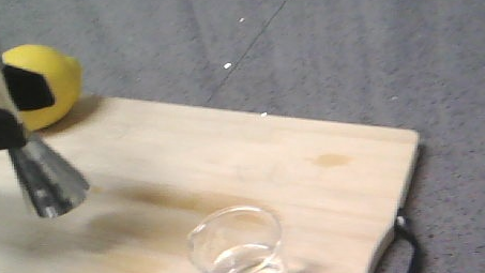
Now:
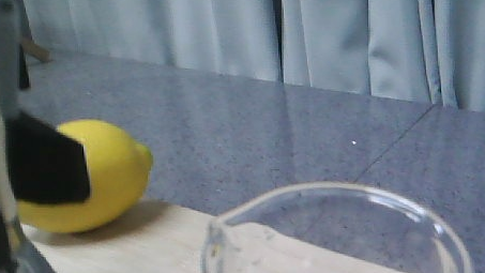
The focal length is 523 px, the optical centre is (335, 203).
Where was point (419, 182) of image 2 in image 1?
[294, 47]
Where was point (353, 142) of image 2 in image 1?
[242, 19]
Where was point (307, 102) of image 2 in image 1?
out of view
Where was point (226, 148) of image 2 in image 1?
[137, 41]
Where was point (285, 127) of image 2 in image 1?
[183, 14]
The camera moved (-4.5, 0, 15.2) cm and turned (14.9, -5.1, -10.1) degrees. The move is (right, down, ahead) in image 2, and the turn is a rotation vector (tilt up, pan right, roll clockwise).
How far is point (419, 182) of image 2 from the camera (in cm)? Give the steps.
In image 1: (294, 47)
Lens distortion: small
Corrected for the turn = (294, 47) rotated by (-14.9, 5.1, 10.1) degrees = (356, 186)
Disparity in x = 356 - 419 = -63 px
Pixels from centre = 356 - 335 = 21 px
Depth = (focal length × move right - pixels from centre × move ahead) / disparity = (523 × (-4.5) - 21 × 15.2) / (-63) = (-2353.5 - 319.2) / (-63) = -2672.7 / (-63) = 42.4 cm
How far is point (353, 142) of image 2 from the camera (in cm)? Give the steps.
In image 1: (242, 19)
Lens distortion: small
Corrected for the turn = (242, 19) rotated by (-14.9, 5.1, 10.1) degrees = (313, 154)
Disparity in x = 313 - 353 = -40 px
Pixels from centre = 313 - 335 = -22 px
Depth = (focal length × move right - pixels from centre × move ahead) / disparity = (523 × (-4.5) - (-22) × 15.2) / (-40) = (-2353.5 - (-334.4)) / (-40) = -2019.1 / (-40) = 50.5 cm
